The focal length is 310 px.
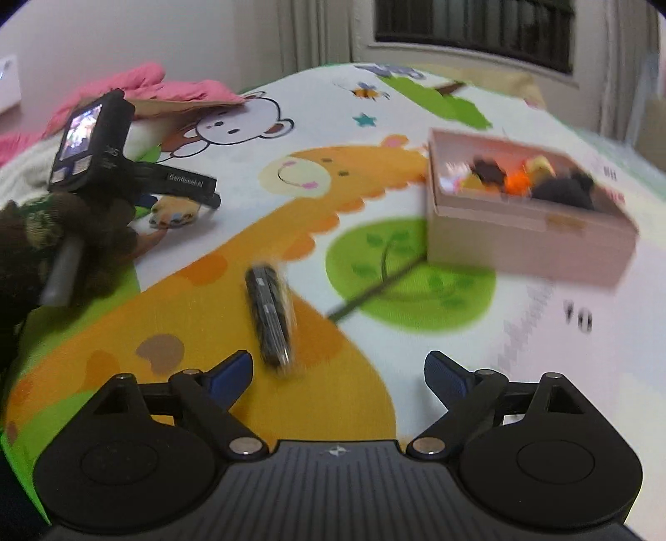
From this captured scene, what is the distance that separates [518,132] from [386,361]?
2.029 ft

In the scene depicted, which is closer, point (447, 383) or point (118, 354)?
point (447, 383)

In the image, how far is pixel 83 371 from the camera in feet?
0.54

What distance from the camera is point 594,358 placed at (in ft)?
0.52

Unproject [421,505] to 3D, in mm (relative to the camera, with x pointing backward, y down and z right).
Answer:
(-41, 38, 14)

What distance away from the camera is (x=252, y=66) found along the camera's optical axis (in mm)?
1324

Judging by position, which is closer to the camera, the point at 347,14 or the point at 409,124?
the point at 409,124

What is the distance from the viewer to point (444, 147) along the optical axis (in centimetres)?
34.5

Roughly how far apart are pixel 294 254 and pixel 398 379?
14.0 centimetres

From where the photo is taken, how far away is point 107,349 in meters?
0.18

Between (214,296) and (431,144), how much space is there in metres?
0.26

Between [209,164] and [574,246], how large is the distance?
0.48 metres

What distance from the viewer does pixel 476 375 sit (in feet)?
0.30

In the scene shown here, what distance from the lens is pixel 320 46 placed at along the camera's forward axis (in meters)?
1.59

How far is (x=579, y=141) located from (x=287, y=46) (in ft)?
6.31

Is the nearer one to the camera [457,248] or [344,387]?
[344,387]

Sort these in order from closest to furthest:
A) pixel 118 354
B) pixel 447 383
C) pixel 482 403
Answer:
pixel 482 403 < pixel 447 383 < pixel 118 354

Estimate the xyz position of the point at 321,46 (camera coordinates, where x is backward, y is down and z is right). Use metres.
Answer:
(-1.584, -1.512, -0.104)

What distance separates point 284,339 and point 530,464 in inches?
5.71

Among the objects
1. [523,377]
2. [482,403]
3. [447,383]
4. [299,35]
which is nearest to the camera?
[482,403]

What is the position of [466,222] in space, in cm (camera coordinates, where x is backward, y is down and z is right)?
(-21.0, -4.3, 9.4)

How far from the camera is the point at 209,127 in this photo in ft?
1.62

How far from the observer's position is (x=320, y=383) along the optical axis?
0.17 m
